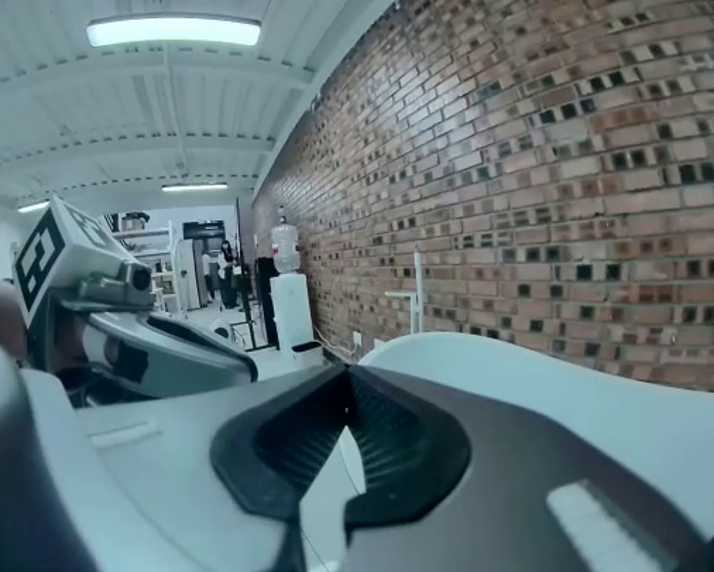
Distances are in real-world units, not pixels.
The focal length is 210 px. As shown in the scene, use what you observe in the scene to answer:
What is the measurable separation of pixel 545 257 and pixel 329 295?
1530 mm

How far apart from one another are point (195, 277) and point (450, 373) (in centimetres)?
549.2

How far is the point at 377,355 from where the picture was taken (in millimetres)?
641

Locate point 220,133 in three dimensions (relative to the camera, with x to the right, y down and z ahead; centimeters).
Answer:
(-197.7, -215.8, 226.2)

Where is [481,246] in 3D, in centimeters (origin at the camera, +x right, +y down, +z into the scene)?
(46.9, -13.9, 72.4)

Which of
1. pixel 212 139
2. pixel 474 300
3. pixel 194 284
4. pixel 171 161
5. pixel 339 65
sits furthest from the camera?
pixel 194 284

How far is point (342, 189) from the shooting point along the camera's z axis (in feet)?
4.567

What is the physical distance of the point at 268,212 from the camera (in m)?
3.258

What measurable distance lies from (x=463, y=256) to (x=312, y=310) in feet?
5.636

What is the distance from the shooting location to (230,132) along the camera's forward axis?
2.303 metres

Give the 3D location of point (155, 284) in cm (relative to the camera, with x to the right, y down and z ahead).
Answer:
(-378.8, 7.9, 310.3)

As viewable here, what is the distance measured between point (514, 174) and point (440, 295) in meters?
0.566

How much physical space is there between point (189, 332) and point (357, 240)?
1.274 meters

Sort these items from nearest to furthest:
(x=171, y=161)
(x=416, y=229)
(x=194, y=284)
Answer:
(x=416, y=229) < (x=171, y=161) < (x=194, y=284)

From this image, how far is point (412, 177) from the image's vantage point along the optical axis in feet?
2.960

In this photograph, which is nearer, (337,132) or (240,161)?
(337,132)

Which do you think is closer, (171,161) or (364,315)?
(364,315)

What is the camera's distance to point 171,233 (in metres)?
3.128

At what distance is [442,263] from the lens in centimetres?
88.3

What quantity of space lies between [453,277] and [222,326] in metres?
2.388

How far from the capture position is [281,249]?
1838 millimetres

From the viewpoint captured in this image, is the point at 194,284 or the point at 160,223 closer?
the point at 160,223

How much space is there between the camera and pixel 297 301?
6.168 feet
